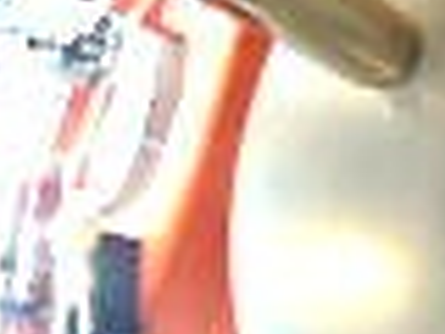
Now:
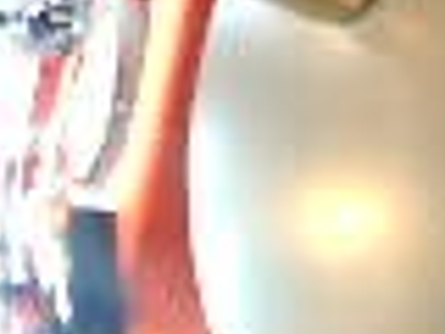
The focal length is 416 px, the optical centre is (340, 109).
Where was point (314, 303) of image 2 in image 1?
[343, 317]
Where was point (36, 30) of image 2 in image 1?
[66, 58]
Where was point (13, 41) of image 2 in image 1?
[44, 67]
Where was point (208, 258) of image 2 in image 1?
[247, 280]
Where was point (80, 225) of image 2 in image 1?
[109, 249]
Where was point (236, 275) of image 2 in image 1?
[273, 295]
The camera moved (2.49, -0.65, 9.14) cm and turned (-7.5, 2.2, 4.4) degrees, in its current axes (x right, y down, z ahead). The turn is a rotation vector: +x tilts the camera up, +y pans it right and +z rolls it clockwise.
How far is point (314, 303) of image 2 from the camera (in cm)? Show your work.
Same point in image 1: (343, 317)
Lens distortion: too large to triangulate
Depth by eye: about 34.5 cm
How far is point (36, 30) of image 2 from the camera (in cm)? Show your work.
Same point in image 1: (66, 58)
Lens distortion: too large to triangulate
Depth by eye: about 423.2 cm
